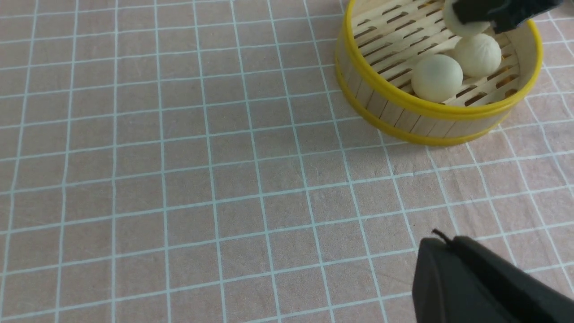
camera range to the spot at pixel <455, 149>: 0.467 m
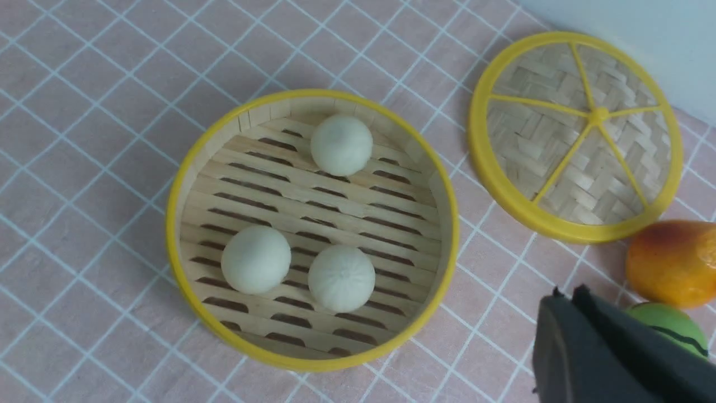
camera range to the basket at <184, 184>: 0.383 m
